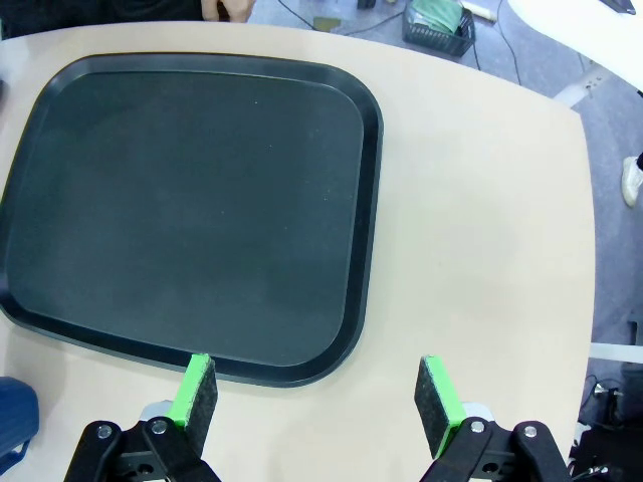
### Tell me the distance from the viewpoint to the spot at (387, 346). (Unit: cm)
27.6 centimeters

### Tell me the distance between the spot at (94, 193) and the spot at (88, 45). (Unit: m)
0.185 meters

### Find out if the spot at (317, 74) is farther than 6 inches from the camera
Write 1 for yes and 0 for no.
1

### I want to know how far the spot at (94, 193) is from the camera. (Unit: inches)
10.5 inches

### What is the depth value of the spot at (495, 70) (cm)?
132.4 centimeters

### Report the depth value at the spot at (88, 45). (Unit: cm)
28.9 centimeters

